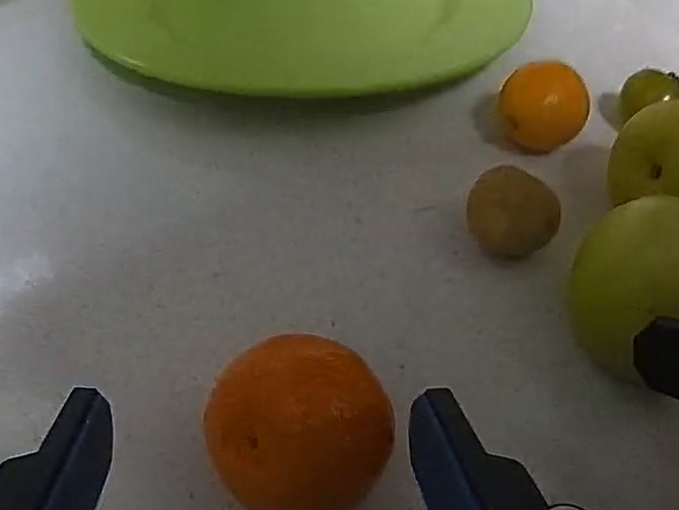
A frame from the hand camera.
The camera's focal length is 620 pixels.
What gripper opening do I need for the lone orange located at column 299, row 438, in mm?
roughly 39 mm
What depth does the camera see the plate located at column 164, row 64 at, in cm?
That's 22.1 cm.
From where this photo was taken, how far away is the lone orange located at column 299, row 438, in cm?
The depth is 11.2 cm.
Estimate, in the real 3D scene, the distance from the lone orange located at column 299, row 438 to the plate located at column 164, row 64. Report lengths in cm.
15.5 cm
